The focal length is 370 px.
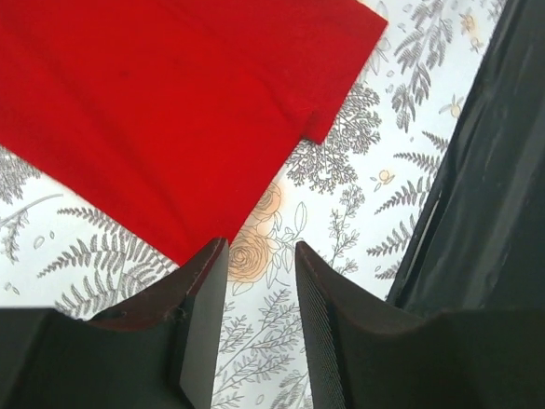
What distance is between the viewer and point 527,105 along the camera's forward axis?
28.2 cm

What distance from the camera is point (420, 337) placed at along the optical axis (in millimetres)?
38

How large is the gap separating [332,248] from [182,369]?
20.2 centimetres

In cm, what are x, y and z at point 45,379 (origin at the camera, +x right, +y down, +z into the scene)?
(-2.0, 1.6, 3.2)

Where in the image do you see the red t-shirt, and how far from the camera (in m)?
(157, 88), 0.229 m

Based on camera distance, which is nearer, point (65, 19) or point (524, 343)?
point (524, 343)

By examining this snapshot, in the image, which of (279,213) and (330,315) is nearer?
(330,315)

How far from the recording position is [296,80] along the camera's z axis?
243mm

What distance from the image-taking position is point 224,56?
0.235 meters

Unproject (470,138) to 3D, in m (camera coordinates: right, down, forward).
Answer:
(0.148, -0.049, 0.275)

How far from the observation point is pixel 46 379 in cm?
3.2

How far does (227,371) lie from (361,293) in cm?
19.6

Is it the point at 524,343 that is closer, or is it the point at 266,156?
the point at 524,343

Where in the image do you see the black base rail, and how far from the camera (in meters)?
(502, 191), 0.284 meters

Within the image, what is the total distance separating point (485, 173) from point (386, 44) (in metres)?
0.123

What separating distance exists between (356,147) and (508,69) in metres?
0.135

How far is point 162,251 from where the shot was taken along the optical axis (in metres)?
0.237

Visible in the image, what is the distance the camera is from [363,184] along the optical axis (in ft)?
0.860

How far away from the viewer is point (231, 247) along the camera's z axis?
24.8 cm
